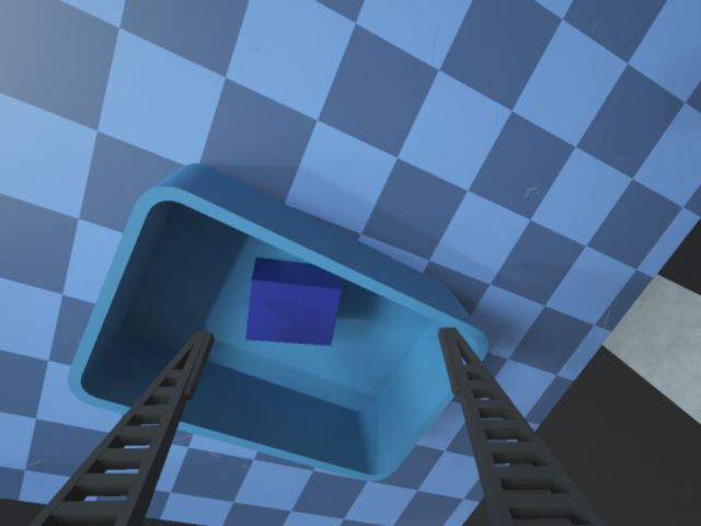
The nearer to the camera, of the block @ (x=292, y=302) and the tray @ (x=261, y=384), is the block.
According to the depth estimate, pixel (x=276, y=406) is eight inches from the camera.
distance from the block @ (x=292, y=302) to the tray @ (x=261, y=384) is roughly three inches
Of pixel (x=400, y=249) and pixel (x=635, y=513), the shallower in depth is pixel (x=400, y=249).
